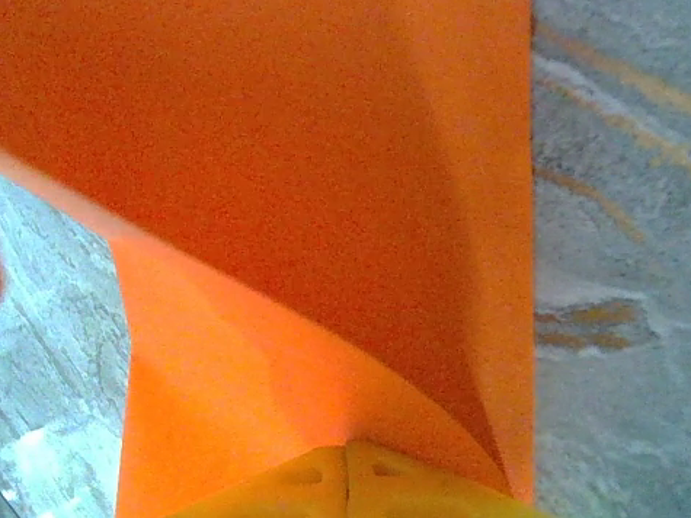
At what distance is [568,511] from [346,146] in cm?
5.4

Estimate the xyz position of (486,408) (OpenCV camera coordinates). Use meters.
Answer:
(0.018, 0.019, 0.073)

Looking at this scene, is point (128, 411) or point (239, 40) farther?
point (128, 411)

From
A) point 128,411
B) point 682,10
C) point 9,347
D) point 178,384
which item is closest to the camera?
point 682,10

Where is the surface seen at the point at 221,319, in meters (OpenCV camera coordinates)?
(-0.023, 0.011, 0.104)

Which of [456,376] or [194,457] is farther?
[194,457]

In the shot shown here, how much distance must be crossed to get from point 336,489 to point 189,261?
5.0 cm

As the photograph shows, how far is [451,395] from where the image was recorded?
75 mm

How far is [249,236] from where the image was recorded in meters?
0.091

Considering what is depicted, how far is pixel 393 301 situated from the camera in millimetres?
77

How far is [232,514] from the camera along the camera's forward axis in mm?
70

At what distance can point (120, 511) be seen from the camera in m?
0.168

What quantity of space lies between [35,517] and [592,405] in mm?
272

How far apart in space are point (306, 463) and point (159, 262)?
51mm

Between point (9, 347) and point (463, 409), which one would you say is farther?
point (9, 347)

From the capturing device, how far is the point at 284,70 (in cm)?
7.7

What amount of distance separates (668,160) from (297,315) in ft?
0.183

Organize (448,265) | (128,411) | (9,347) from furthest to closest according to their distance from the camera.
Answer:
1. (9,347)
2. (128,411)
3. (448,265)

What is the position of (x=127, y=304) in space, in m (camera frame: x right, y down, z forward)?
(-0.050, 0.010, 0.129)

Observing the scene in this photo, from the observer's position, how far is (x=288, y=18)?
7.4cm

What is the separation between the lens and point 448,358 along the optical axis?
0.074 metres

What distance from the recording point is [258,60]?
80 millimetres

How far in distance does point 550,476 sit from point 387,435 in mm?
24
